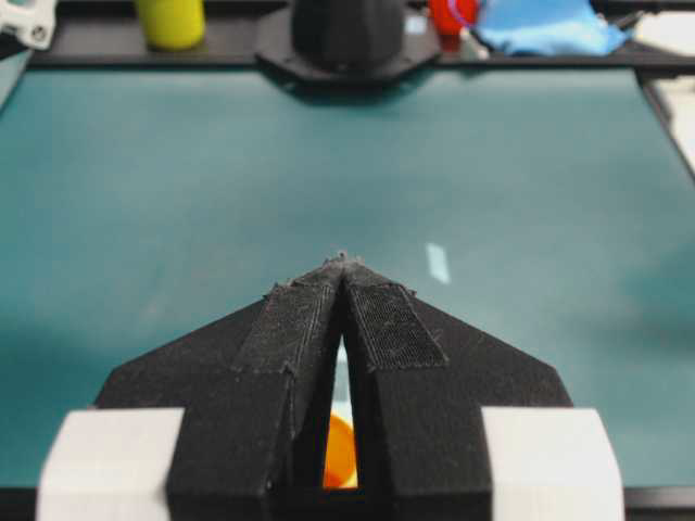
How big is the depth gap between the spot at pixel (469, 113) and the spot at pixel (559, 249) (millimeters)? Number only.
Answer: 170
how far apart the spot at pixel (623, 228) and the spot at pixel (559, 249)
Use millimeters. Number only.
Answer: 69
Tell me the distance from the viewpoint to the spot at pixel (570, 249). Use millimeters. Number only.
Answer: 572
dist the spot at pixel (418, 47) to the spot at pixel (113, 74) (millimeters)? Number only.
Answer: 358
What's farther from the viewpoint: the spot at pixel (623, 228) or the spot at pixel (113, 74)?
Answer: spot at pixel (113, 74)
Would you say the spot at pixel (189, 309) or the spot at pixel (418, 47) is farther from the camera?
Answer: spot at pixel (418, 47)
The spot at pixel (469, 113) to the spot at pixel (189, 309), how far (millimeters)? Number only.
Answer: 393
